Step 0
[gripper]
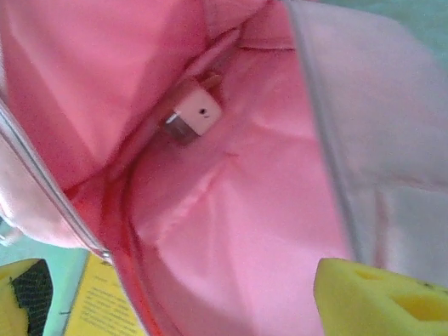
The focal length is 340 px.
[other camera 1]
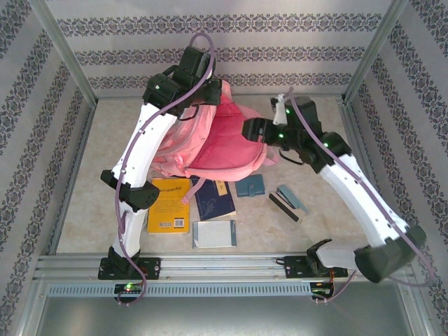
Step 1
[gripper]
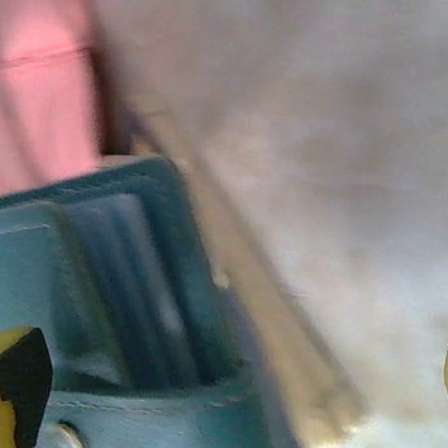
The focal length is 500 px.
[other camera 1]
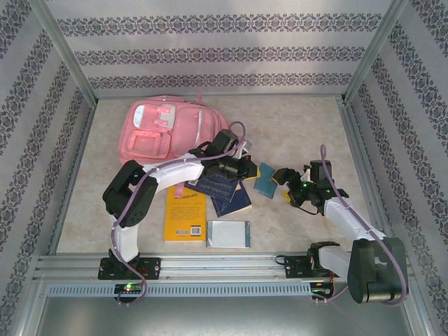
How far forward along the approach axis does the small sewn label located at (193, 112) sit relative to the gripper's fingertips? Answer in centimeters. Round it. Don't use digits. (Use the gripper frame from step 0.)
Thirty-one centimetres.

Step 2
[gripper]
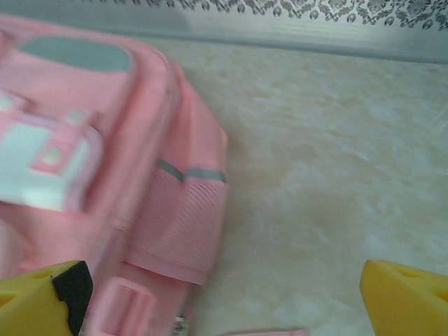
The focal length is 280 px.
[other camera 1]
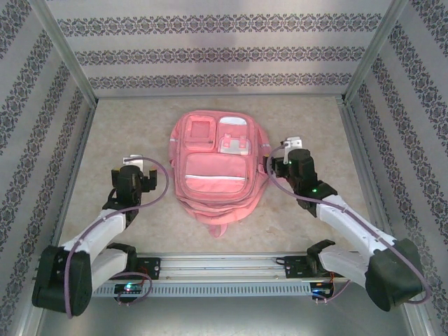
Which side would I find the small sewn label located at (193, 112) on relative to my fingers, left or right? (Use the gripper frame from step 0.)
Right.

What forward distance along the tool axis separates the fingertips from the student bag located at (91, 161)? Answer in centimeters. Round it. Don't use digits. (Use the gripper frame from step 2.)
Ten centimetres.

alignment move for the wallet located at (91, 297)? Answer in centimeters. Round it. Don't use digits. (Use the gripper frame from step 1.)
Left: three centimetres, then up: one centimetre.

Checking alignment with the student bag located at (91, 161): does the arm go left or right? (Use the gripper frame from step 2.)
Left.

